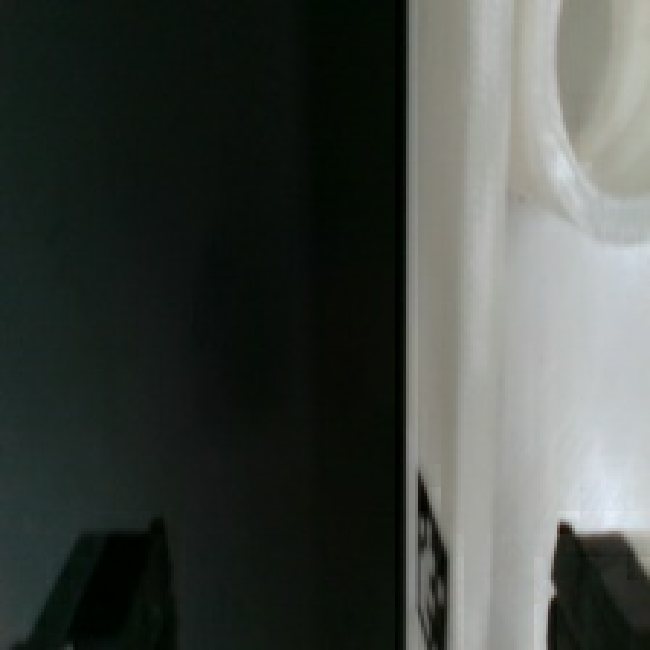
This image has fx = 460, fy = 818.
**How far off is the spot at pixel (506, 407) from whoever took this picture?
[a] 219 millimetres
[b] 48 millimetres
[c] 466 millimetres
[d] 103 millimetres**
d

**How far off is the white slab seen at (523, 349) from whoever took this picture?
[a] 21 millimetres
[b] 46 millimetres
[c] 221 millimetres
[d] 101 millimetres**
d

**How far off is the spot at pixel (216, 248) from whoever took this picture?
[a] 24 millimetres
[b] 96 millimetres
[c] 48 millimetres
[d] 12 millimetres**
b

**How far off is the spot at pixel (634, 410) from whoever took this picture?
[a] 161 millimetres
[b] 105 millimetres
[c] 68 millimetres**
b

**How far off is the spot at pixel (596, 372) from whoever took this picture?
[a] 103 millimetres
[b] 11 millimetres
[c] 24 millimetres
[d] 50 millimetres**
a

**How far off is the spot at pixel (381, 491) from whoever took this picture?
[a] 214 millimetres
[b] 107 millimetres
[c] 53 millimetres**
b

